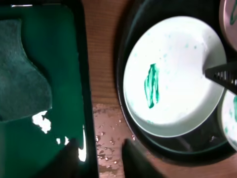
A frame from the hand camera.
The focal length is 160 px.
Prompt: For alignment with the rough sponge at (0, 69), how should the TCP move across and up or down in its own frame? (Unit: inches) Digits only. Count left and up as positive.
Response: 4.5, 0.5

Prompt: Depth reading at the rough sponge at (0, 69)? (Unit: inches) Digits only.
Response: 7.2

